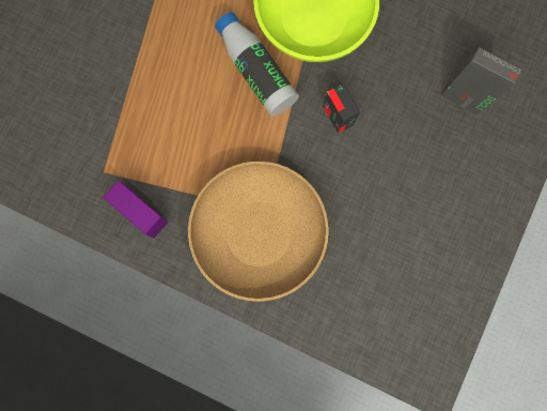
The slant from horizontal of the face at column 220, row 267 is 37 degrees.
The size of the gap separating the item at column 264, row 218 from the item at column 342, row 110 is 82 mm.
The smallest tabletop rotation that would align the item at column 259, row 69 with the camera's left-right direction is 56 degrees.
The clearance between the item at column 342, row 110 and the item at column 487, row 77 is 119 mm.
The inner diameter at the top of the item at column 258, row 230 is 153 mm.
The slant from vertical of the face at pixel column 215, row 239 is 60 degrees.
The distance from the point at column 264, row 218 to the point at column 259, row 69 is 180 mm.
